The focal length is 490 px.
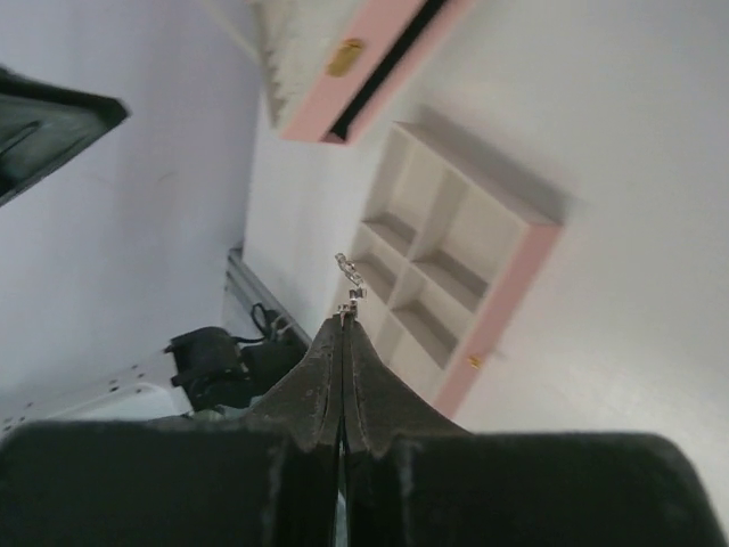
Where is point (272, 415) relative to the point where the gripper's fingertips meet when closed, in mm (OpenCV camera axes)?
(-8, 5, -72)

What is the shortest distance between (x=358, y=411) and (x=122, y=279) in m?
0.803

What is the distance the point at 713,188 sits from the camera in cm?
23.2

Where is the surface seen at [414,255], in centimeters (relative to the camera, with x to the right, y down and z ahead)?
(3.8, -1.4, 38.0)

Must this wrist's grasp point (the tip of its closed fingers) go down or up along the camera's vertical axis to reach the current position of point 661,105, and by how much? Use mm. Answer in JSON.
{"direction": "up", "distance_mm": 102}

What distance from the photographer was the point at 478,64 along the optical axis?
1.164ft

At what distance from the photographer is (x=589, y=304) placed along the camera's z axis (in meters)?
0.287

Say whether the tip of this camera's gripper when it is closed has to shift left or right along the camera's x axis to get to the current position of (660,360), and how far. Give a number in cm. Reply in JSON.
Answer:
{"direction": "right", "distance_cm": 15.8}

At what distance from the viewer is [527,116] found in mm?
320

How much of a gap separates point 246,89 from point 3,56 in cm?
31.4

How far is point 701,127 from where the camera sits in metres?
0.236

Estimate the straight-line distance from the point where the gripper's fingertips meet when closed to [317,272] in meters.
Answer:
0.432

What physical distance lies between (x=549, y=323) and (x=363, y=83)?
265mm

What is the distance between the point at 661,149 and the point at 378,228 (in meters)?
0.230

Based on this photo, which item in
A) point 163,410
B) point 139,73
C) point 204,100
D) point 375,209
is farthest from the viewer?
point 204,100

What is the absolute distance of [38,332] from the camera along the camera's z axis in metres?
0.744

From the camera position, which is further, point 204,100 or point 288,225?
point 204,100

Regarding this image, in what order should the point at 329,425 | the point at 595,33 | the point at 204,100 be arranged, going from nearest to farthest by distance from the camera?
the point at 329,425 < the point at 595,33 < the point at 204,100

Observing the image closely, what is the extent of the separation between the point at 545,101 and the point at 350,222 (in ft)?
0.803

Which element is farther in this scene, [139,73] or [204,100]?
[204,100]

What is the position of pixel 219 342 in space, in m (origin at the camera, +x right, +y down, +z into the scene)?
(-0.167, 0.079, 0.559)

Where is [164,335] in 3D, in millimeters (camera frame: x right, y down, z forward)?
(-356, 110, 860)

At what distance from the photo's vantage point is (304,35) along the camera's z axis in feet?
1.360

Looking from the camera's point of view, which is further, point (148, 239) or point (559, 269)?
point (148, 239)

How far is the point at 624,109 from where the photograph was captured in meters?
0.267

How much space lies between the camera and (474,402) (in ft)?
1.209
